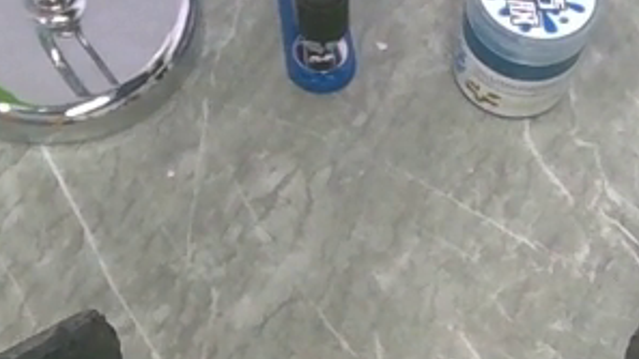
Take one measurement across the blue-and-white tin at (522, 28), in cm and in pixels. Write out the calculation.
Real span: about 6.0 cm
Opposite edges: (466, 18), (589, 41)
Apparent span = sqrt((589 - 466)^2 + (41 - 18)^2) = 125 px
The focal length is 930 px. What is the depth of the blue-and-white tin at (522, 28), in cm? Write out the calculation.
Distance = focal length * real span / apparent span = 930 * 6.0 / 125 = 44.6 cm
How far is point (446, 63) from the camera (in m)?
0.510
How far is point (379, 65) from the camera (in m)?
0.505
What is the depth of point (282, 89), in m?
0.494
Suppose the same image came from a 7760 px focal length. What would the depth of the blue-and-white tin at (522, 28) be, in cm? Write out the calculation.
Distance = focal length * real span / apparent span = 7760 * 6.0 / 125 = 372.5 cm
